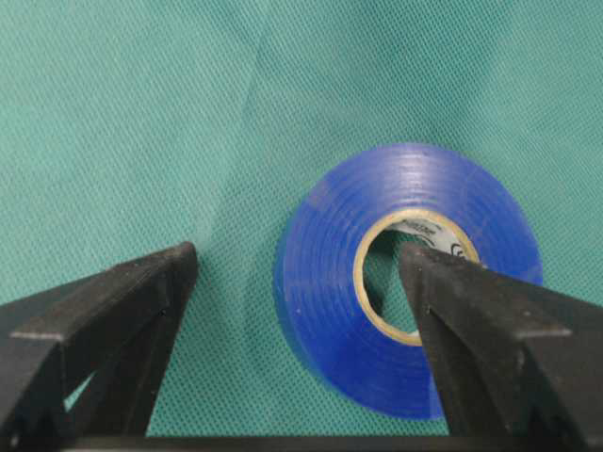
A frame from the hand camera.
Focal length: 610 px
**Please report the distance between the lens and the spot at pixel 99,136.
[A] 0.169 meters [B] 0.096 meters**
[A]

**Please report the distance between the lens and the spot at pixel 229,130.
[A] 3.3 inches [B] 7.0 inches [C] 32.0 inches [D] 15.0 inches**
[B]

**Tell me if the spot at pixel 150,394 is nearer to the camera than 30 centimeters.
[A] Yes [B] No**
[A]

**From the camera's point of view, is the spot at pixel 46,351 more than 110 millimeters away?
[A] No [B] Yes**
[A]

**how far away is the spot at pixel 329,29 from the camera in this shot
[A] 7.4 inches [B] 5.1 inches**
[A]

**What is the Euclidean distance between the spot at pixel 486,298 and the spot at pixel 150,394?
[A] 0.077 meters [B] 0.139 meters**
[A]

